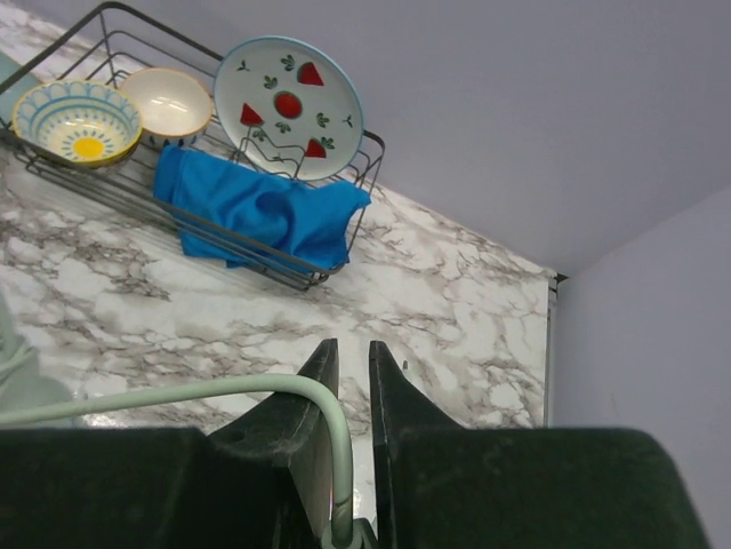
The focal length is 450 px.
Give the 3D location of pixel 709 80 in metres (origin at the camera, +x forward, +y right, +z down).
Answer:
(0.503, 0.387, -0.222)

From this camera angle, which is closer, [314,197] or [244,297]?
[314,197]

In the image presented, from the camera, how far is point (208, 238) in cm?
53.9

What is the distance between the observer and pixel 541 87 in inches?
21.94

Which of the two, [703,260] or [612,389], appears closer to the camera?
[703,260]

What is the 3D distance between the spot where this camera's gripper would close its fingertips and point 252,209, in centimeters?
42.0

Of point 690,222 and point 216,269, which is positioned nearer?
point 216,269

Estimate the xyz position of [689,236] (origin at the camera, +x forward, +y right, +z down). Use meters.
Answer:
(0.632, 0.457, -0.058)

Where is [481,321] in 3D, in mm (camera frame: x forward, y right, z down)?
(715, 180, 72)

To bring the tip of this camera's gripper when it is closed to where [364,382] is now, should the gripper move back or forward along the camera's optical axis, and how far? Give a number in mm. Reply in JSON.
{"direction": "back", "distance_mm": 54}

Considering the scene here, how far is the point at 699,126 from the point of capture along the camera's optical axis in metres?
0.548

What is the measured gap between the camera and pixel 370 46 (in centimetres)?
57.0

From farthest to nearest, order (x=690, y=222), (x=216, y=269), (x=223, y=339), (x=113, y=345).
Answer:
(x=690, y=222), (x=216, y=269), (x=223, y=339), (x=113, y=345)

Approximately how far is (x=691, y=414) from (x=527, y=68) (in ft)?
1.513

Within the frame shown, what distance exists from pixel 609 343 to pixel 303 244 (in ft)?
1.634

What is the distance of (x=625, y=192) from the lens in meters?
0.656

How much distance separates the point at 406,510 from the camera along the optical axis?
30 mm

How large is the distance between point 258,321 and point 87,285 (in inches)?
7.88

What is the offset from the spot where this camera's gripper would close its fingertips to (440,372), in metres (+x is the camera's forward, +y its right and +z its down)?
(0.496, 0.109, 0.117)

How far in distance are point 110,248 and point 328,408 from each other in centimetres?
55.6

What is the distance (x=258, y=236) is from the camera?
0.525m

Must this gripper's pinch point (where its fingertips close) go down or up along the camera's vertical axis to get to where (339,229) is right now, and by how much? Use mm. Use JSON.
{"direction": "up", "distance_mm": 77}

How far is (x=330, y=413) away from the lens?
0.085 meters

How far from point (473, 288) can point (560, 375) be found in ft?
0.699

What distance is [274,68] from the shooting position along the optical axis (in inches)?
22.01

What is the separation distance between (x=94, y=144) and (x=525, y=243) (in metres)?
0.671

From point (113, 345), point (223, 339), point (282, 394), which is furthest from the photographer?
point (223, 339)
